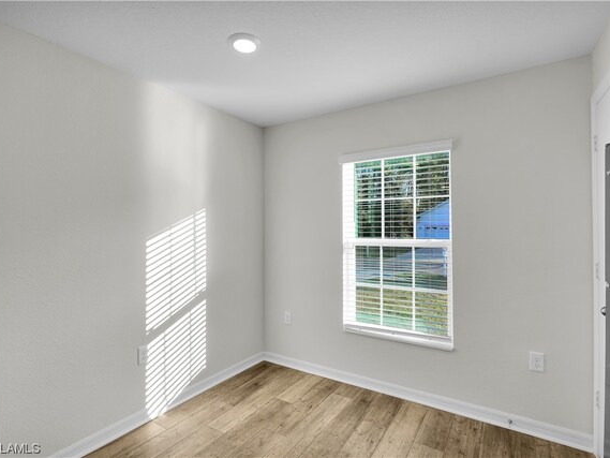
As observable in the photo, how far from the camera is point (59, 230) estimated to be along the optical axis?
74.0 inches

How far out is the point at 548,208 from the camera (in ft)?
6.65

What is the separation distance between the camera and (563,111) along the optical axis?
6.53 ft

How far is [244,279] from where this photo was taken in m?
3.16

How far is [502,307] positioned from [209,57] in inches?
97.6

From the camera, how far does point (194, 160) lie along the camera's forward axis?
2702mm

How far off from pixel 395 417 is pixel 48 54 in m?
3.11

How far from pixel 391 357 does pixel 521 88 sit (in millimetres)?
2148

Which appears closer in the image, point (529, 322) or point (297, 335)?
point (529, 322)

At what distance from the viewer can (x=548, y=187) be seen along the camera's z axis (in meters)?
2.03

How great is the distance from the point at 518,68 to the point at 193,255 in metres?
2.67

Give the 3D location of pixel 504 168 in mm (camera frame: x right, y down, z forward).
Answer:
(1341, -404, 2166)

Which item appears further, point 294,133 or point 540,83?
point 294,133

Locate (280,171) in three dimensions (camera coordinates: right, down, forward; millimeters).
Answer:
(-243, -575, 3250)

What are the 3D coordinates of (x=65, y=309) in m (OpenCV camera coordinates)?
(-1.37, 0.46, 1.91)

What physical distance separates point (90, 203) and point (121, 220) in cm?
21

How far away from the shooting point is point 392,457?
6.22 feet

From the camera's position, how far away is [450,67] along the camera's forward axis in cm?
208

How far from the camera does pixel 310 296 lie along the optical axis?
3066 millimetres

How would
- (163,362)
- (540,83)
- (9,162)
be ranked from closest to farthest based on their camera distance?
(9,162) → (540,83) → (163,362)

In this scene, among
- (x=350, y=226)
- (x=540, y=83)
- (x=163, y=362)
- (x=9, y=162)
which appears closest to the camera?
(x=9, y=162)

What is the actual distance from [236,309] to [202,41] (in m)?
2.18

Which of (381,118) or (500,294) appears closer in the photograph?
(500,294)
